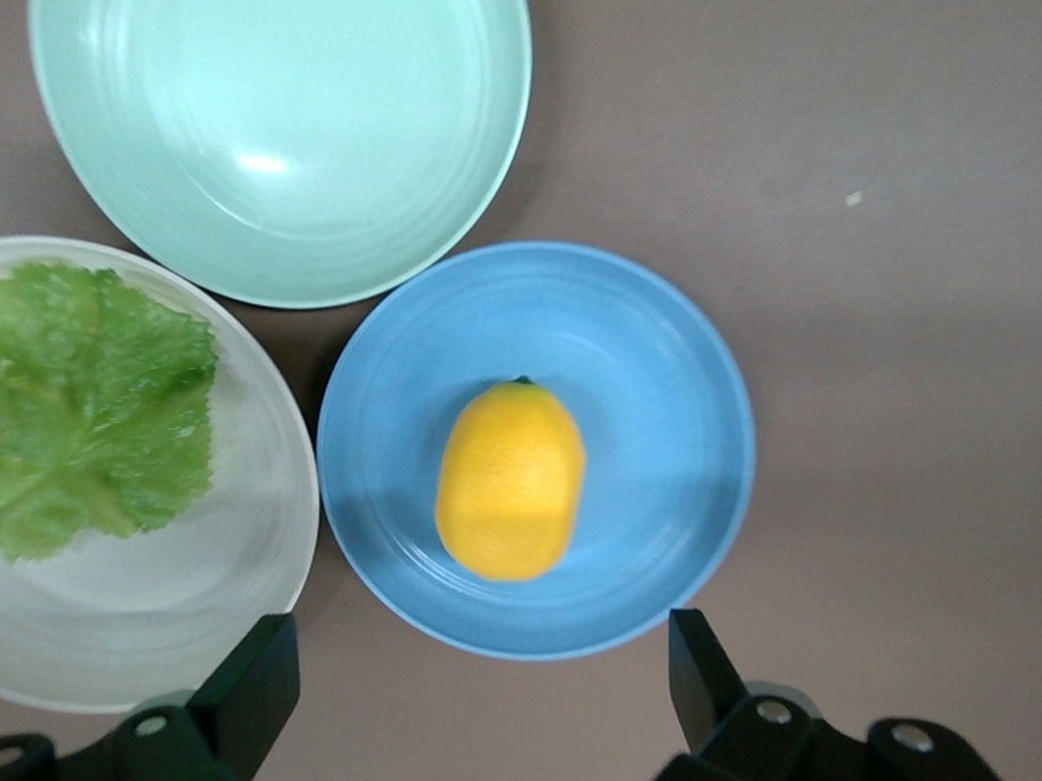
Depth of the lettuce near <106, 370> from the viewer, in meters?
around 0.259 m

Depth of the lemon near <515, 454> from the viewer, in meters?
around 0.250 m

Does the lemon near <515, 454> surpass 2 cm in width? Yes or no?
yes

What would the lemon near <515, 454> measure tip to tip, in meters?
around 0.086 m

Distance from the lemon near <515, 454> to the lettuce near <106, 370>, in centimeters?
around 17.3 cm

